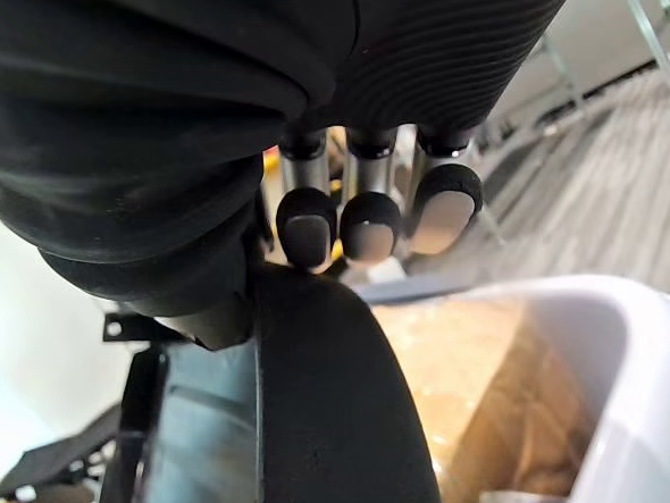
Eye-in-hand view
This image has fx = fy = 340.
Input: Give the depth of the point at (323, 351) relative to the camera. Report lengths in inches. Number only.
Output: 3.1
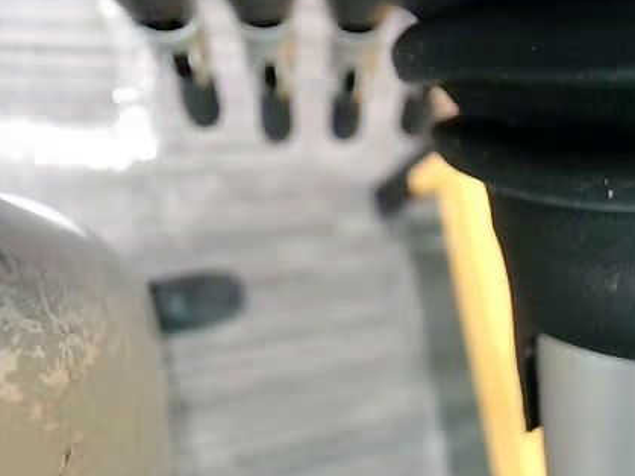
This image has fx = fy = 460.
Input: Give the depth of the point at (441, 11) relative to the camera. Report lengths in inches. Number only.
Output: 2.5
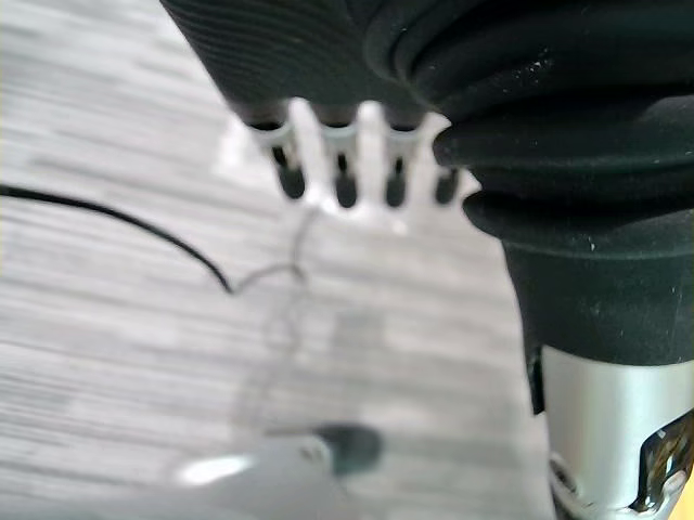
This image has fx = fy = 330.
Input: Give the depth of the point at (345, 408) relative to the camera. Report lengths in inches. Number only.
Output: 19.3
